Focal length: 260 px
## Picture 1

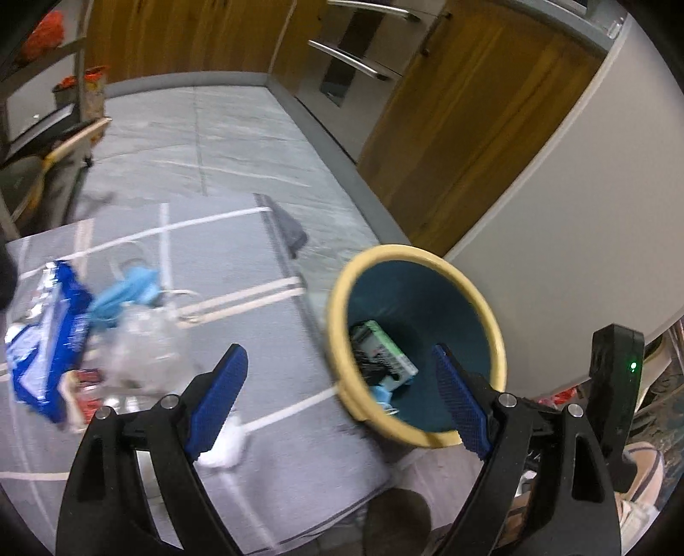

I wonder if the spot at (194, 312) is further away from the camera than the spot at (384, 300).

No

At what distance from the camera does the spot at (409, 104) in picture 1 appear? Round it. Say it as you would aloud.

Fifty-three centimetres

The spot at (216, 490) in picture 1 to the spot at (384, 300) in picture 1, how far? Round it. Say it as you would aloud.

Thirty-five centimetres

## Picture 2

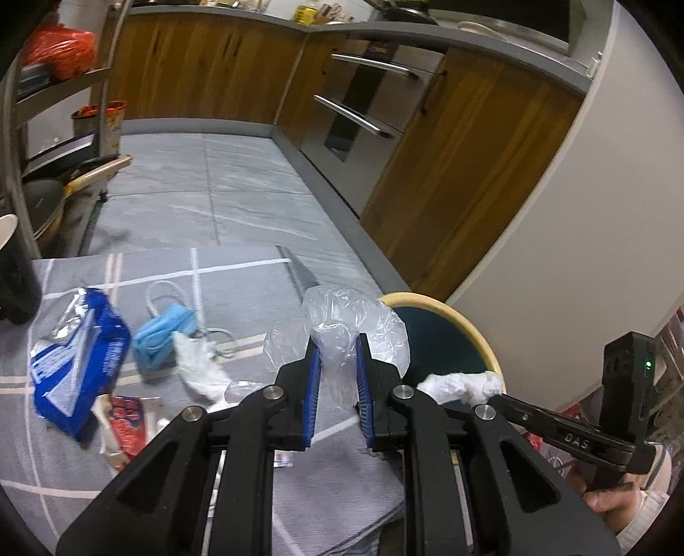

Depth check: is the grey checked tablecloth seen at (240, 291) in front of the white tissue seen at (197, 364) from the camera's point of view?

No

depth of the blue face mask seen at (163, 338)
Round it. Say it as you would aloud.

Twenty centimetres

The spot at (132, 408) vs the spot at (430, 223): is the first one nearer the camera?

Yes

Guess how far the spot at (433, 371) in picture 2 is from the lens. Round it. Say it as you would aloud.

Forty-five centimetres

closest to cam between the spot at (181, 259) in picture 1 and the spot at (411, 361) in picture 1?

The spot at (181, 259) in picture 1

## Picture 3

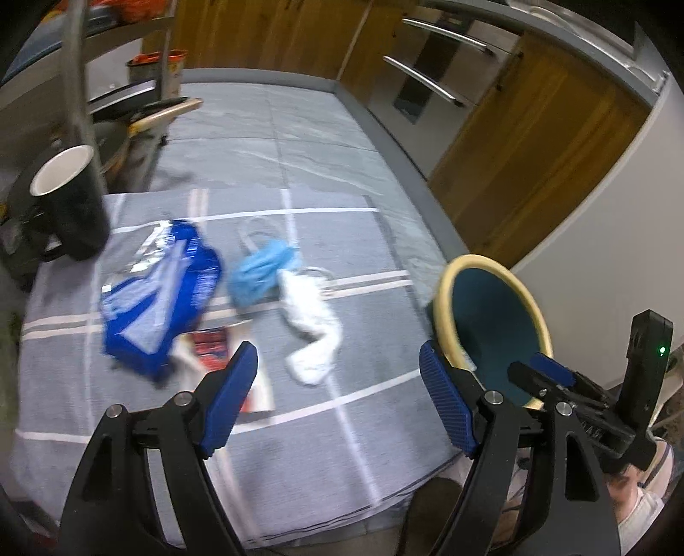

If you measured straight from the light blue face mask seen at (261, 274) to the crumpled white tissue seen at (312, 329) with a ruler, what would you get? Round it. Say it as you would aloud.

Seven centimetres

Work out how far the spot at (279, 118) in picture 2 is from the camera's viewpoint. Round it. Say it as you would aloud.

One hundred thirty-seven centimetres

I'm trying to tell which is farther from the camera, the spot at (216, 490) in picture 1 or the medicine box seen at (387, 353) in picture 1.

The medicine box seen at (387, 353) in picture 1

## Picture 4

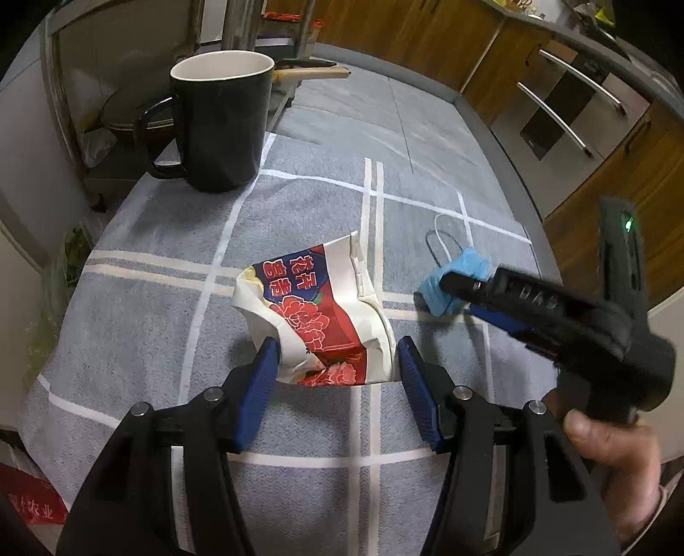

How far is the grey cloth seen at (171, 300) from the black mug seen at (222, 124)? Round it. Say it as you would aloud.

Thirteen centimetres

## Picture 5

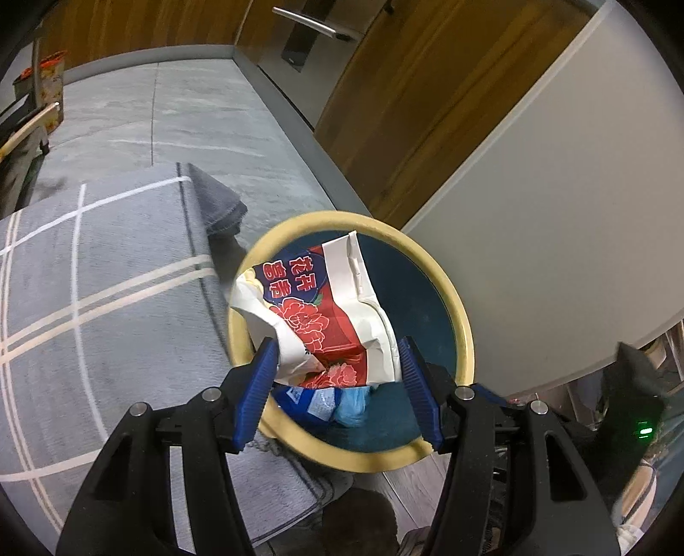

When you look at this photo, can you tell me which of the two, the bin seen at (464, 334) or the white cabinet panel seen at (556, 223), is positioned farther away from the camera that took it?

The bin

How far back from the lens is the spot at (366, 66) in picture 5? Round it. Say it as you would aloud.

Forty-four centimetres

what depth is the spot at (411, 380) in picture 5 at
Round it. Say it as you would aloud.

Ten centimetres

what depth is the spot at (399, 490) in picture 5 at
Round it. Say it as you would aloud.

Thirty-nine centimetres

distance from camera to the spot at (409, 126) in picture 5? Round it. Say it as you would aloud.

Forty-three centimetres

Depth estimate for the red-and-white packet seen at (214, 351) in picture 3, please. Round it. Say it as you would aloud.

Twenty centimetres

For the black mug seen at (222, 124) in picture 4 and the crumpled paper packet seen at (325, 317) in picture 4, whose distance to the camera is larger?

The black mug

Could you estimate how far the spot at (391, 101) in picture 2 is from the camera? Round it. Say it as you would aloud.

Sixty-six centimetres

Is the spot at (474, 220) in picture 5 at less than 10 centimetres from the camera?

No

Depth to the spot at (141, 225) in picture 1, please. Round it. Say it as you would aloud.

Twenty-six centimetres

